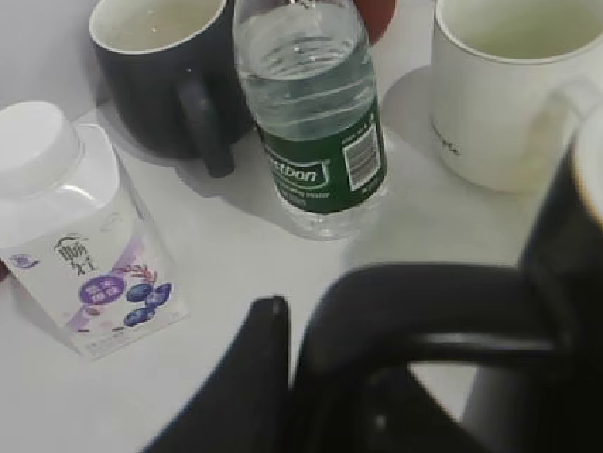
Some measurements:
Query: I want to know how far the spot at pixel (287, 41) is from the camera. Use inches.
Result: about 10.5 inches
Query: I want to know how far the navy mug at (163, 54) is from the camera. Use inches.
Result: about 13.6 inches
Query: I want to know how far the white milk carton at (74, 222) is from the camera. Use inches.
Result: about 10.9 inches
